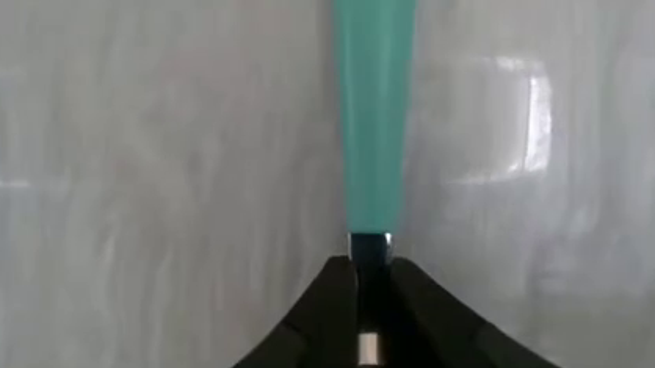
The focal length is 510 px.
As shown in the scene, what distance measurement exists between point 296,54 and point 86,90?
45 millimetres

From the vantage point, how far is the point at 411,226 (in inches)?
4.04

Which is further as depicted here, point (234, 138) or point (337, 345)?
point (234, 138)

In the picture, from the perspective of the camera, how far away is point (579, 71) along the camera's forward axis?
106 mm

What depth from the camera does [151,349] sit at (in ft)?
0.342

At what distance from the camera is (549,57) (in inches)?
4.16

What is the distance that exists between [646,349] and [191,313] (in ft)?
0.315

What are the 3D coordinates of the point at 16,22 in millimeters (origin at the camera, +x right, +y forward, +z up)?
(-66, 107, 34)

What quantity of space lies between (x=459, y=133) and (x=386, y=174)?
20 millimetres

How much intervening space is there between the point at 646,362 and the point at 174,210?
105mm

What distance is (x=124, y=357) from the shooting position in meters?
0.105

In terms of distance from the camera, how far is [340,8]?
9.9cm

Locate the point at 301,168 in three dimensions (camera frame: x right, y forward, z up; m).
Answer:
(-0.005, 0.103, 0.003)

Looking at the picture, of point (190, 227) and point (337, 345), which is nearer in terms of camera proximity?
point (337, 345)

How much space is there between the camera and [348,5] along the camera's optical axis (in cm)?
9.8

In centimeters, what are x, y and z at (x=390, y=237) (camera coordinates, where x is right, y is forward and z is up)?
(1.2, 10.0, -1.0)

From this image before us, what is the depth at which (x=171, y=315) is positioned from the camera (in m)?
0.104

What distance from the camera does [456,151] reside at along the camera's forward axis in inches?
4.18

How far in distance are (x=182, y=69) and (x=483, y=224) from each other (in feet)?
0.232

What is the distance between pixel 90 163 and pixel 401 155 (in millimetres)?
64
